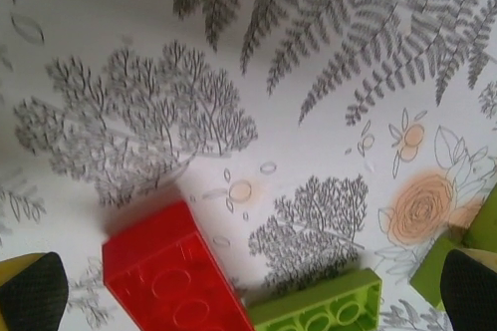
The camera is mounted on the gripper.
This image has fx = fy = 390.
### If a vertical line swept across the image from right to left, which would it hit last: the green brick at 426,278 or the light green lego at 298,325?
the light green lego

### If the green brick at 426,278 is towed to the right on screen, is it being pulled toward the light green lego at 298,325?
no

